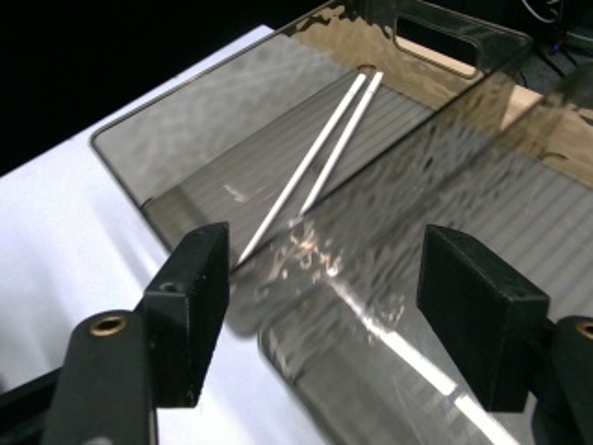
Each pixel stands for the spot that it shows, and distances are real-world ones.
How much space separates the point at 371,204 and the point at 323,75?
7.03 inches

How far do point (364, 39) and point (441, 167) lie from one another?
165 millimetres

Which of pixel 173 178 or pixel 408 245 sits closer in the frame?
pixel 408 245

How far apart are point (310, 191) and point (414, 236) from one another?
106mm

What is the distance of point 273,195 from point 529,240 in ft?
0.580

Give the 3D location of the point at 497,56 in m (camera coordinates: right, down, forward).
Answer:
(0.141, -0.117, 0.286)

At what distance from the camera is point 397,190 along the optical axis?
258mm

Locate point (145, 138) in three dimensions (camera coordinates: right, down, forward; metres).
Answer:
(-0.110, -0.061, 0.289)

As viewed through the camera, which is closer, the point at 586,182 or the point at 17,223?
the point at 586,182

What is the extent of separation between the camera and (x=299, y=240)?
0.211 m

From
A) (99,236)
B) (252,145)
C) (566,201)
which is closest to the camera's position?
(566,201)

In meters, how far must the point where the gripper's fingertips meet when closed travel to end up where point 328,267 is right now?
0.150

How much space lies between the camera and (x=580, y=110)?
266 mm

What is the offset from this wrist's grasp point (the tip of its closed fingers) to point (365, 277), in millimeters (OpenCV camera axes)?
(30, 22, 97)

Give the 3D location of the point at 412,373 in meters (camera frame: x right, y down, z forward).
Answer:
(0.064, 0.083, 0.222)

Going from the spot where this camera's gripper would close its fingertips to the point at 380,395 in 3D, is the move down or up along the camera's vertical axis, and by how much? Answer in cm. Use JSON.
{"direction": "down", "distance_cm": 8.7}

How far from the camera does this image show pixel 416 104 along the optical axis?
35.0 cm

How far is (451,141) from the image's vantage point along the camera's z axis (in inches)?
10.54

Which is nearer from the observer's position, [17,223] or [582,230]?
[582,230]

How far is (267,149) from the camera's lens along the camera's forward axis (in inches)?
13.40

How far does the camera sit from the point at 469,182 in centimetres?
23.0

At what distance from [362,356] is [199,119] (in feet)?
0.686

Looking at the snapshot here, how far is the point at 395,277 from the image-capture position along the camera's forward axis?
24.5 cm

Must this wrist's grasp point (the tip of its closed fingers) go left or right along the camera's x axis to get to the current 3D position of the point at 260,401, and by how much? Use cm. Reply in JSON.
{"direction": "left", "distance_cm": 2.6}

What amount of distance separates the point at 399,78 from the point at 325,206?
215 millimetres

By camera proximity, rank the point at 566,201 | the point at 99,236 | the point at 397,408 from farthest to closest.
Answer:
the point at 99,236
the point at 566,201
the point at 397,408

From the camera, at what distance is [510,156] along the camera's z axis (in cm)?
25.3
